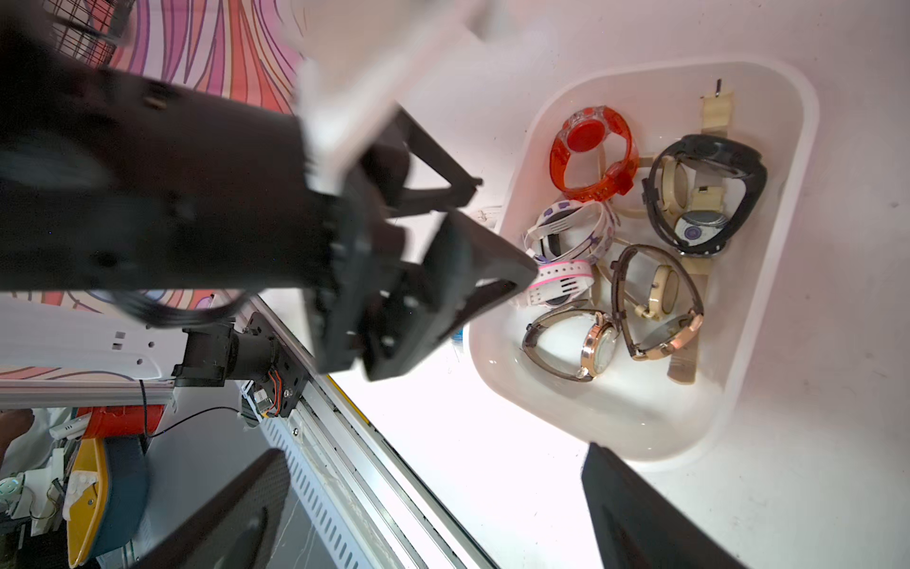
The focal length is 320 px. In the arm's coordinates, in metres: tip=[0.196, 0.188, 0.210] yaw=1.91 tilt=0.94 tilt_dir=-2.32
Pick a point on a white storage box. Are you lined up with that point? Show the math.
White storage box: at (659, 421)
Spot straight below the gripper: (576, 427)
Gap right in the image ≈ 0.057 m
Gap up in the image ≈ 0.006 m
Image right, in the arm's axes = (cos(yaw), sin(yaw)) = (cos(1.91), sin(1.91)) = (-0.333, 0.943)
Image up, in the arm's axes = (-sin(yaw), cos(yaw)) = (-0.943, -0.333)
Move = gap right × image right + gap up × image up = 0.057 × (-0.333, 0.943) + 0.006 × (-0.943, -0.333) = (-0.025, 0.052) m
Target = tip + move = (0.196, 0.188) + (-0.025, 0.052) = (0.171, 0.240) m
Distance to move = √((-0.025)² + 0.052²) = 0.058 m
Lined up (within 0.02 m)? 0.058 ≥ 0.02, so no
